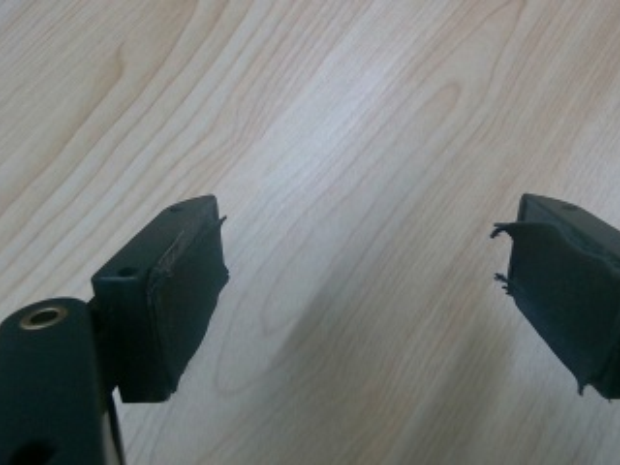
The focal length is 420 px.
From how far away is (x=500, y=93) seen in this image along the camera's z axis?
0.140m

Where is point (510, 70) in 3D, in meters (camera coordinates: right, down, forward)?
(0.071, -0.057, 0.143)

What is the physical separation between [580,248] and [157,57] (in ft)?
0.567

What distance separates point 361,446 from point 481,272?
0.196 feet

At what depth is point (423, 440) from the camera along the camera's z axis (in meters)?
0.110

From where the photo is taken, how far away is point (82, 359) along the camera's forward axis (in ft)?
0.204

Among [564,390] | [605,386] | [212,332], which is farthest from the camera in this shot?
[212,332]

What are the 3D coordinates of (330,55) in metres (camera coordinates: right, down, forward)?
(0.008, -0.068, 0.161)

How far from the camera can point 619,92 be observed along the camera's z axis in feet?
0.431

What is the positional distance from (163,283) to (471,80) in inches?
4.89

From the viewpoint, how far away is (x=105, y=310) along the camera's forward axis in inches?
2.91

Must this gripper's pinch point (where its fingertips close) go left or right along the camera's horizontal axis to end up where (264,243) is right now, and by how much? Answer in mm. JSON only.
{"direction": "left", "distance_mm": 32}

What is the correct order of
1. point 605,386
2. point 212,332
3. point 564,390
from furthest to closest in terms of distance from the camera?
1. point 212,332
2. point 564,390
3. point 605,386

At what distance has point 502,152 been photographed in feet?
0.435

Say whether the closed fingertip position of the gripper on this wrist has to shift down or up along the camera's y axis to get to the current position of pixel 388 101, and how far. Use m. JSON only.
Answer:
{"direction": "up", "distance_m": 0.049}

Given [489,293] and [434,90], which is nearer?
[489,293]

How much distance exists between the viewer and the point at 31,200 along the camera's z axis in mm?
166

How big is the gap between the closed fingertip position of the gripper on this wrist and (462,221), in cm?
3.5

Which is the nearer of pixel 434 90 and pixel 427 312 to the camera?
pixel 427 312

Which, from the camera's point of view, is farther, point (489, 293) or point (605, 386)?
point (489, 293)

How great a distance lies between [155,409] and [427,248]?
3.72 inches

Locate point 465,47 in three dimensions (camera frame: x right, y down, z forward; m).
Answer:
(0.057, -0.068, 0.150)

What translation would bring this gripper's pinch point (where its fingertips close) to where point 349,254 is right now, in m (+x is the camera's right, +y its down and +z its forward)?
(-0.005, 0.005, 0.021)

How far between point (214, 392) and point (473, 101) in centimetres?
12.6

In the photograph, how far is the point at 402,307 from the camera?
0.402 ft

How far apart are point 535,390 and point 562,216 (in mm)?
53

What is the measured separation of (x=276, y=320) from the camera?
0.129 meters
